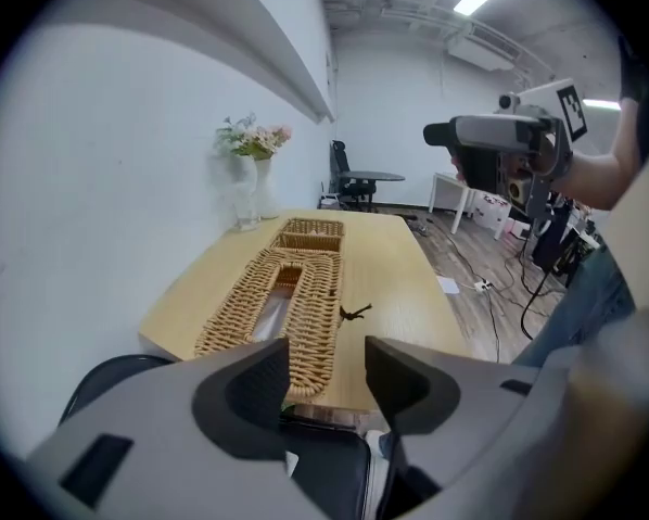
Is it the case that pixel column 381, row 144 lies farther from the camera than pixel column 314, row 111?
A) Yes B) No
A
Pixel column 410, row 129 — depth?
A) 2.00 m B) 4.31 m C) 9.28 m
A
What is the depth value of pixel column 237, row 224?
A) 0.53 m B) 1.13 m C) 2.40 m
A
